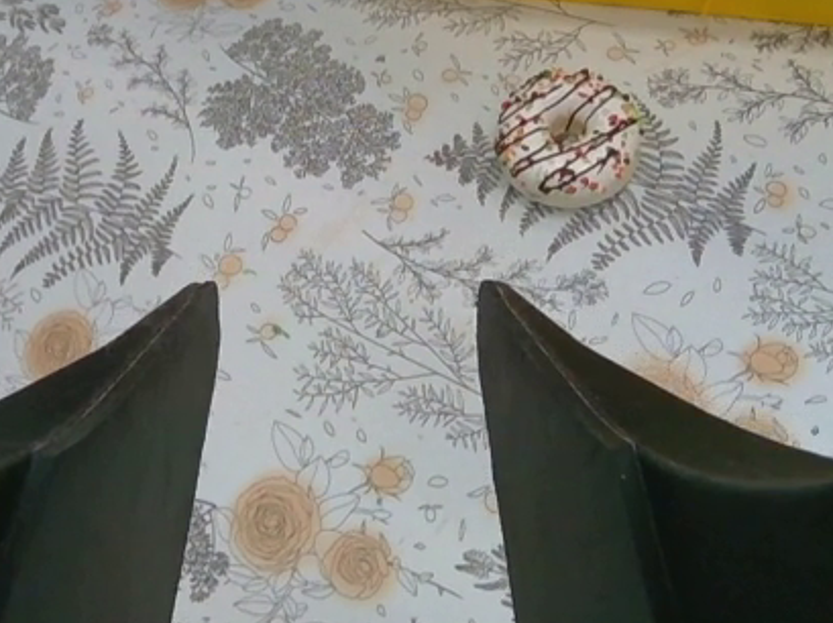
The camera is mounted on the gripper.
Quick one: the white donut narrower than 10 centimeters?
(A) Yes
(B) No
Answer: (A)
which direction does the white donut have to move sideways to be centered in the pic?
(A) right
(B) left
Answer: (B)
